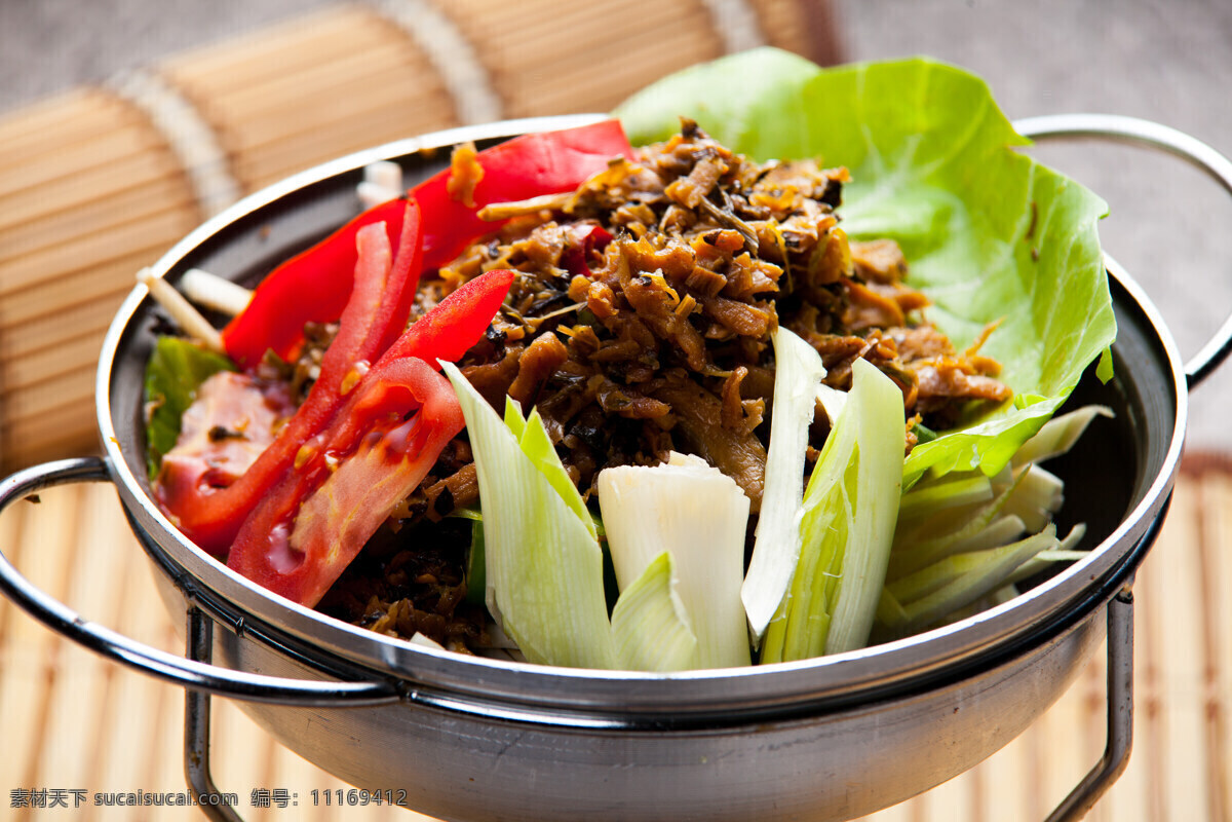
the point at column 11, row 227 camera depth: 46.8 cm
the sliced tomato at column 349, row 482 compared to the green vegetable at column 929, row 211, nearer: The sliced tomato
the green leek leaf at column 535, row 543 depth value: 28.1 cm
